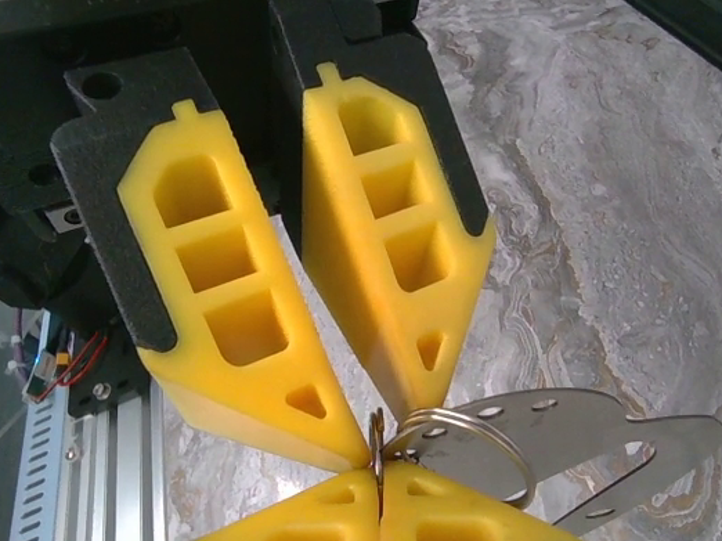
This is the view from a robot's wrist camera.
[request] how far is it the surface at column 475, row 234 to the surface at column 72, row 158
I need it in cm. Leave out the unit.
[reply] 6.7
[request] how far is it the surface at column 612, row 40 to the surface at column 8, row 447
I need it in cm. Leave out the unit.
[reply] 62.2
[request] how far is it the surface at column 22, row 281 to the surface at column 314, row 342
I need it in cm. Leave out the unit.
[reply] 37.9
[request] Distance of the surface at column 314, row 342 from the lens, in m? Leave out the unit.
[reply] 0.086
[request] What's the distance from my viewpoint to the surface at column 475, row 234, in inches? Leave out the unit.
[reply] 3.8
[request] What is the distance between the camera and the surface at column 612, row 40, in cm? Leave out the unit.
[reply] 47.6
